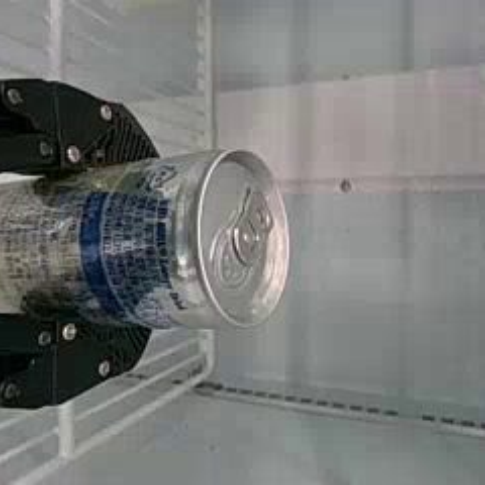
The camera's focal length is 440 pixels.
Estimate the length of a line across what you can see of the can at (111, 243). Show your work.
True size ≈ 4.6 cm
Opposite edges: (111, 168), (111, 324)
Apparent size = 324 - 168 = 156 px
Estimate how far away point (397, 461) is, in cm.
28.4
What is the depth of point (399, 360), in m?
0.38
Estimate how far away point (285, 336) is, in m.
0.41
